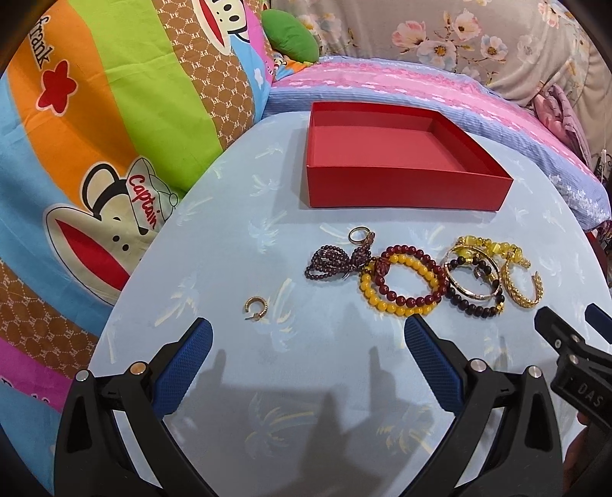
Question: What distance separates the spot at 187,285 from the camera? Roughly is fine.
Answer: 0.19 m

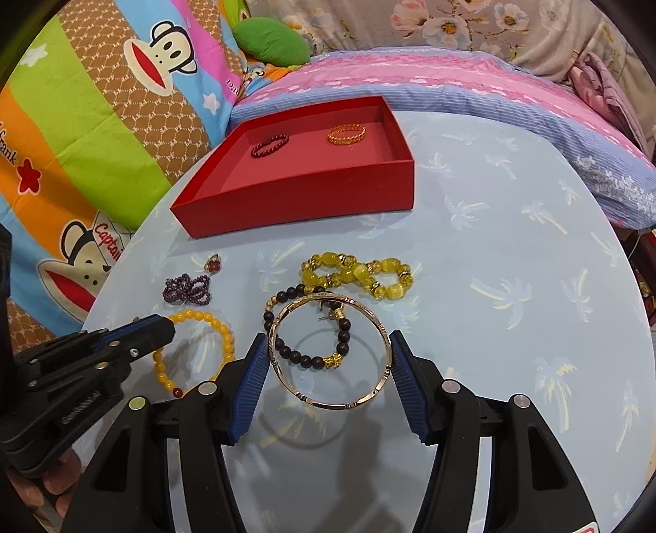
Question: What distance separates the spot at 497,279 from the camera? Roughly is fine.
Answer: 0.16 m

